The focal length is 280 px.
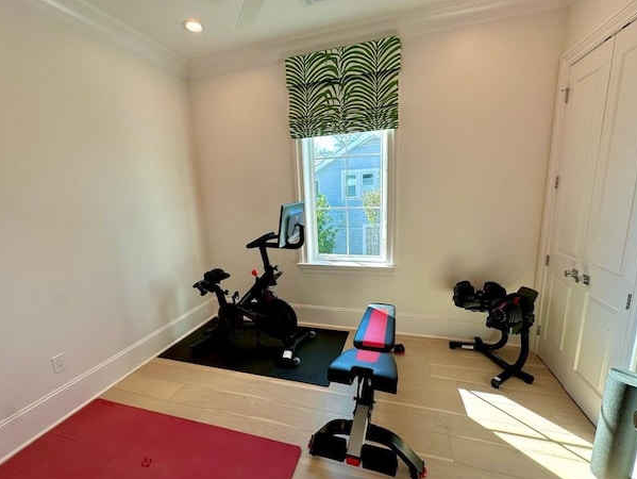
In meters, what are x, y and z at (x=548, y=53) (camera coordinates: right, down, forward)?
(1.69, -1.36, 2.08)

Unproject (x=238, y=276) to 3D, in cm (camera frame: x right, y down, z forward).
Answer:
(-92, 43, 323)

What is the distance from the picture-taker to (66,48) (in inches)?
76.3

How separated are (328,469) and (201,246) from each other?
2.52 meters

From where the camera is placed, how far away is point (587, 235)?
1.77m

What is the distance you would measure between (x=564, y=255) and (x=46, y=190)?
3.57m

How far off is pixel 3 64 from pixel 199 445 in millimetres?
2465

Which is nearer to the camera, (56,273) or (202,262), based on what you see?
(56,273)

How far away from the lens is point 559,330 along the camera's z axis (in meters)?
2.05

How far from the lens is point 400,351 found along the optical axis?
244cm

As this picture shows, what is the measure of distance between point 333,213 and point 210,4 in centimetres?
189

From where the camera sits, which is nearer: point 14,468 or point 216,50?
point 14,468

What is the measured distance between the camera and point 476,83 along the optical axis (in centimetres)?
224

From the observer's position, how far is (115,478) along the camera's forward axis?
1.45 metres

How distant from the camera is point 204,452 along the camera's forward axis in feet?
5.15

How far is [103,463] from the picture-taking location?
153cm

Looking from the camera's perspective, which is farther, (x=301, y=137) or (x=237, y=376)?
(x=301, y=137)

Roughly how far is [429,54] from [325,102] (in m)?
0.91

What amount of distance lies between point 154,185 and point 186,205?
16.3 inches

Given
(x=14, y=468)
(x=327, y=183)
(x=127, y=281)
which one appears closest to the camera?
(x=14, y=468)

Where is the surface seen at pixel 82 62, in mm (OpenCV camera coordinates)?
(-1679, -1256, 2033)

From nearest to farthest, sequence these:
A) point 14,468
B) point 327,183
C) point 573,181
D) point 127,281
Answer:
point 14,468 → point 573,181 → point 127,281 → point 327,183

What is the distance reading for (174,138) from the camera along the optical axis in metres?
2.84
